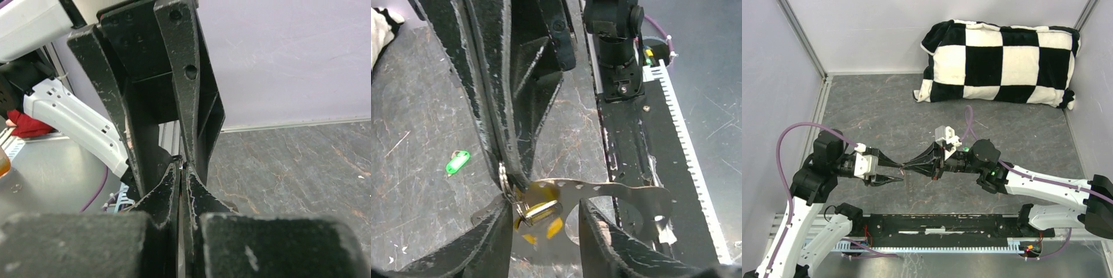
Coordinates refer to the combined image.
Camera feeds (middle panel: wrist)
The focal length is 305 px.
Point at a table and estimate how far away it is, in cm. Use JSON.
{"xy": [386, 209], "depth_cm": 52.0}
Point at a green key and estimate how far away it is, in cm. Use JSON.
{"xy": [457, 161], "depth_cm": 53.5}
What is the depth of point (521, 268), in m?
0.425
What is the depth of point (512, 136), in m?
0.122
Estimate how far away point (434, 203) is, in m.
0.506
